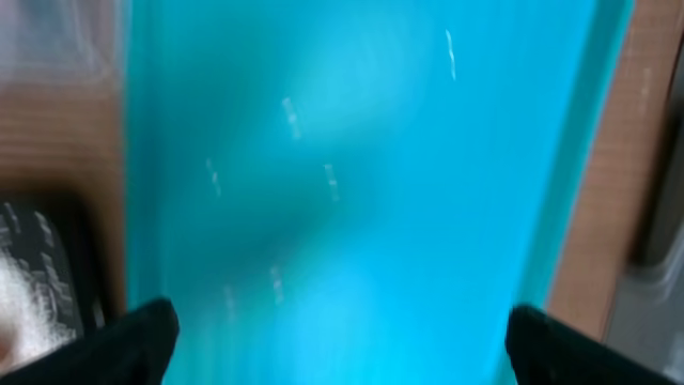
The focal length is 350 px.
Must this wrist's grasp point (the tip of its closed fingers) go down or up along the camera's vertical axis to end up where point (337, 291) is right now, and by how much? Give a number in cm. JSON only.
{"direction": "down", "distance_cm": 4.0}

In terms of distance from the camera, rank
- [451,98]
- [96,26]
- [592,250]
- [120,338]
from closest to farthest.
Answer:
[120,338], [96,26], [451,98], [592,250]

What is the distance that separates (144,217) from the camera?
0.217 metres

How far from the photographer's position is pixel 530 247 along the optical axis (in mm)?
274

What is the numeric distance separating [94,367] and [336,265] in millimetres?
194

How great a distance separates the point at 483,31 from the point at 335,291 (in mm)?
205

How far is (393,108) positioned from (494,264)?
153 mm

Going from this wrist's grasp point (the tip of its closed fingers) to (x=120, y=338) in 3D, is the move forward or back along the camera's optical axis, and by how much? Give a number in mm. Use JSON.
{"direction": "back", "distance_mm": 23}

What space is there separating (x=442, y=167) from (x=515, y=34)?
9.7 centimetres

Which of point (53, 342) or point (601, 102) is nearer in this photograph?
point (53, 342)

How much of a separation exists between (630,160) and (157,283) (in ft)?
1.215

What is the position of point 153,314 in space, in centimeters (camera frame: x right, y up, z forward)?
(-4.6, -3.0, 8.4)

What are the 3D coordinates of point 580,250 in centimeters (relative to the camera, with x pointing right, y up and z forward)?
(20.5, -5.0, 29.6)

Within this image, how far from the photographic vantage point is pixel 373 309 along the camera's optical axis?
271 mm

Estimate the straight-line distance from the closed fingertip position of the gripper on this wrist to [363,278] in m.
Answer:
0.169

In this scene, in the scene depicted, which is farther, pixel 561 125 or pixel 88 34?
pixel 561 125

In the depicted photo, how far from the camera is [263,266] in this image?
243 mm

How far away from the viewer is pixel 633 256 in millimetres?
296

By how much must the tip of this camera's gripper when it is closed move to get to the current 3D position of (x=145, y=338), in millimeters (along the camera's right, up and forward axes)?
(-45, 0, -14)

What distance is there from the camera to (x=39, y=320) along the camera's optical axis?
0.737ft

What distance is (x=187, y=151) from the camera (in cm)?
21.0

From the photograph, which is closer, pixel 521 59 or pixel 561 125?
pixel 521 59

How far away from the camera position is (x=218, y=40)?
0.195 m

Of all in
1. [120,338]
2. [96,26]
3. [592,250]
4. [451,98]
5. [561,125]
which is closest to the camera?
[120,338]

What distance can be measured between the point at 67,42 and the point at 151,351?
0.183 metres

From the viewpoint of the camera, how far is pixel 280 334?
0.863 ft

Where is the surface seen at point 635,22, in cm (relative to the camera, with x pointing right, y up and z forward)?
(20.6, 12.0, 24.3)
